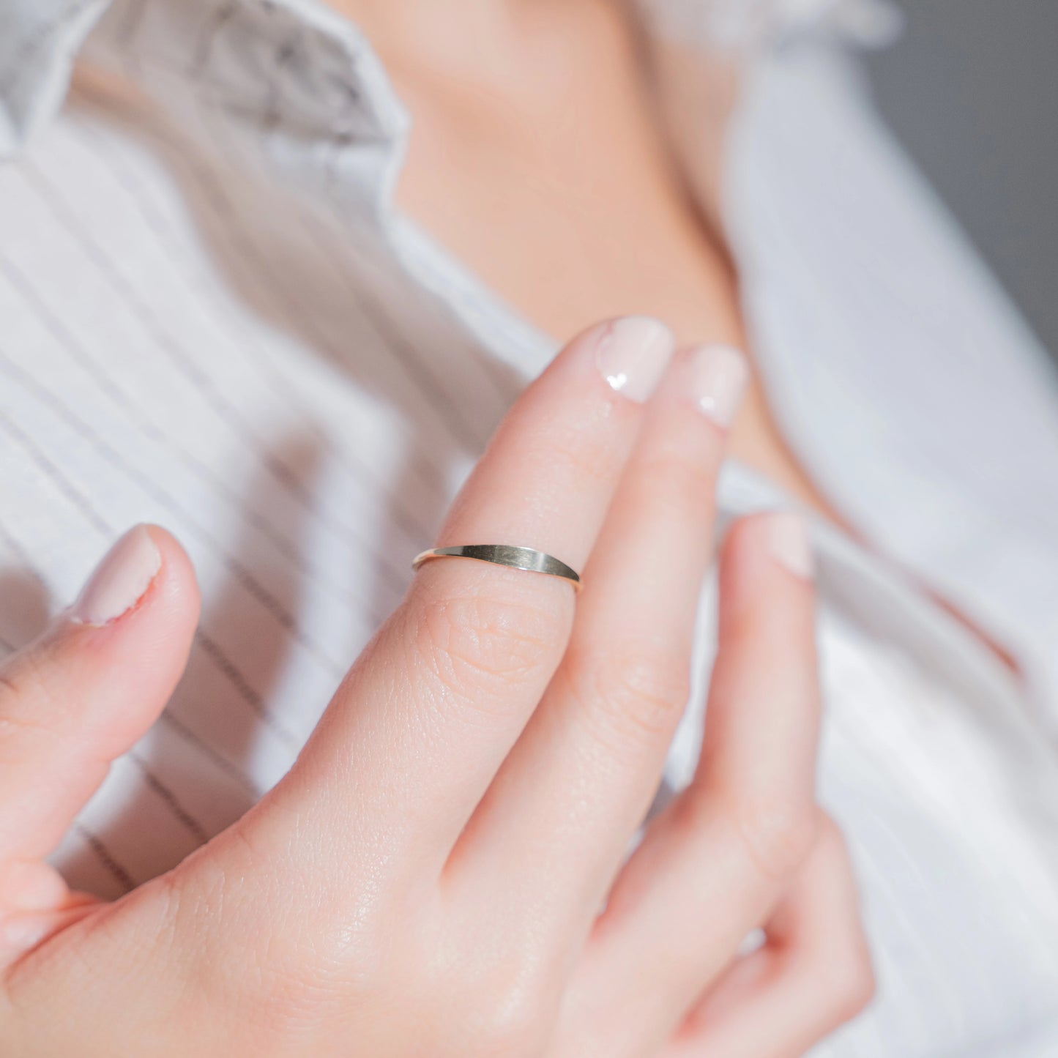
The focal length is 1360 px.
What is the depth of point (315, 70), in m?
0.178
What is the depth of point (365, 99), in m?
0.176
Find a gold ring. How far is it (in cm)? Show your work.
Pixel: (504, 559)
Opposite edges: (418, 554), (579, 573)
Size in pixels = sqrt((579 - 418)^2 + (573 - 554)^2) = 162 px
True size ≈ 1.8 cm
Depth = focal length * true size / size in pixels = 1360 * 1.8 / 162 = 15.1 cm
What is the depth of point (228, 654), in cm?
17.3
